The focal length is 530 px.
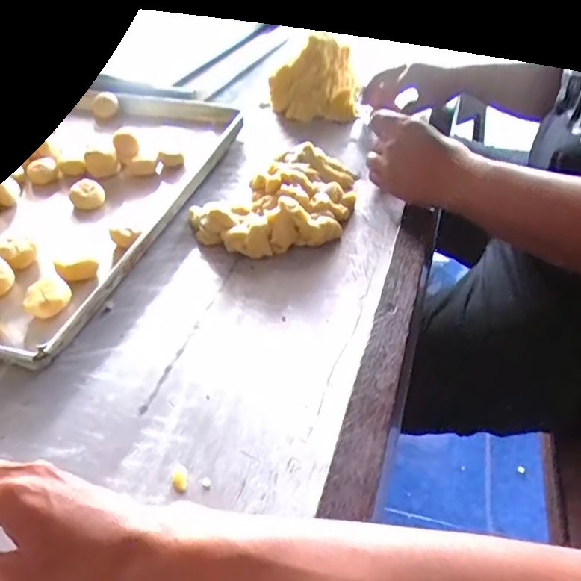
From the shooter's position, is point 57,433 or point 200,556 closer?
point 200,556

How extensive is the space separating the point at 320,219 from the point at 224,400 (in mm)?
227

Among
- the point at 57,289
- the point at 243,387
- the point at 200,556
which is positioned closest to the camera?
the point at 200,556

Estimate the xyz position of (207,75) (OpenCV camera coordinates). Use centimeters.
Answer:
(-16.2, -42.4, 104.3)

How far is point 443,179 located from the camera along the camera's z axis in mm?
605

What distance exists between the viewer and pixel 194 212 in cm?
60.1

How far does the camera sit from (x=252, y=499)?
356 millimetres

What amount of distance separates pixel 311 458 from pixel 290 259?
0.231 meters

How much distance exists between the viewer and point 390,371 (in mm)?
424

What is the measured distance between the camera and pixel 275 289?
0.513 meters

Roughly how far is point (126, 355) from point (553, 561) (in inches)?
13.53

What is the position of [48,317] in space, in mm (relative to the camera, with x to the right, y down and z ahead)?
(-218, 24, 476)

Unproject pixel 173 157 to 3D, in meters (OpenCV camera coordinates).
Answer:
(-0.150, -0.170, 0.682)

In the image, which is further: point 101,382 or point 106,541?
point 101,382

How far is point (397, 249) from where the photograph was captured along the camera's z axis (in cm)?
53.5

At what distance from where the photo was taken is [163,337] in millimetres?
474

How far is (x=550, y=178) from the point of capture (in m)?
0.491

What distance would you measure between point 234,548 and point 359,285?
0.290m

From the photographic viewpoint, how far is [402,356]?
17.07 inches

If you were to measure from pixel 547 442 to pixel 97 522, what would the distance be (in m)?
0.553

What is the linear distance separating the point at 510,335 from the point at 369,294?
0.279 meters

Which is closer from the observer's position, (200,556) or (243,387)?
(200,556)

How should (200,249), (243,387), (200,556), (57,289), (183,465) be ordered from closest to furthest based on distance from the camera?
(200,556), (183,465), (243,387), (57,289), (200,249)
